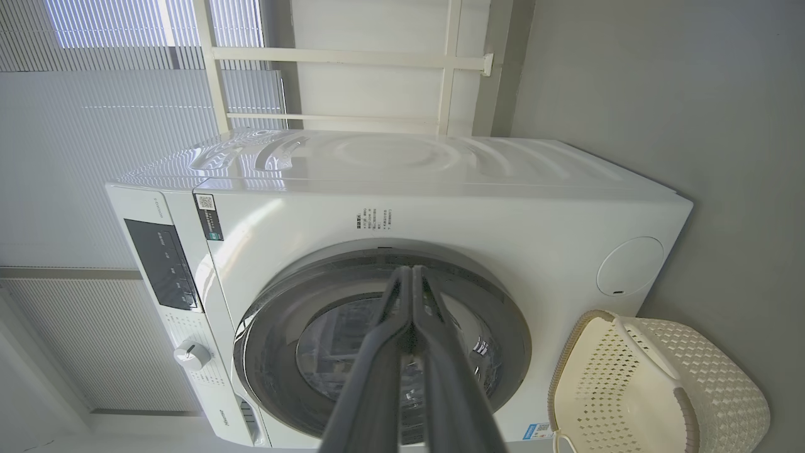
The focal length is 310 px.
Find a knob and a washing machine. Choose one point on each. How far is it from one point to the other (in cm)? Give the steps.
Knob: at (191, 354), depth ~ 45.0 cm
Washing machine: at (275, 219), depth ~ 38.6 cm
Difference in the image plane ~ 25.2 cm
Depth difference = 45.0 - 38.6 = 6.4 cm
Distance = sqrt(difference in the image plane**2 + depth difference**2) = sqrt(25.2**2 + 6.4**2) = 26.0 cm
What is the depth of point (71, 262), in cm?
132.0
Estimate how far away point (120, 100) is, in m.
1.062
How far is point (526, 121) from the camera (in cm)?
96.7
